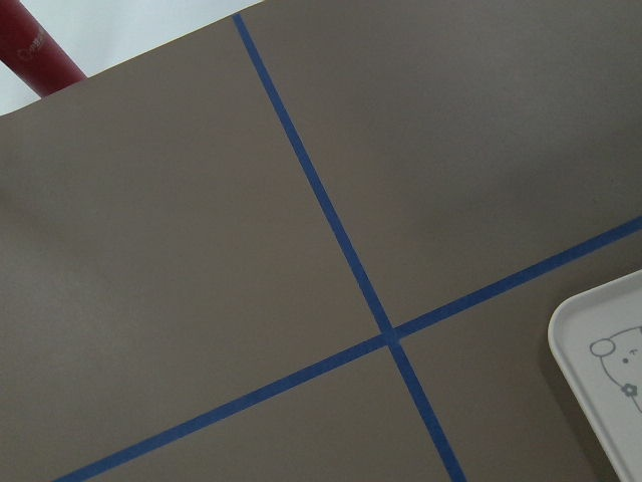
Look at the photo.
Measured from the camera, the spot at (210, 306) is 0.405 m away.
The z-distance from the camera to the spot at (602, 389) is 0.337 m.
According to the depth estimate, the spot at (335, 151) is 0.444 m from the camera.
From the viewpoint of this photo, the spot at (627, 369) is 0.339 m away.
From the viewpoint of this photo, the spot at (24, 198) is 0.475 m away.
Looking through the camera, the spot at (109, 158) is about 0.478 m away.
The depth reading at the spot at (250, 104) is 0.477 m.
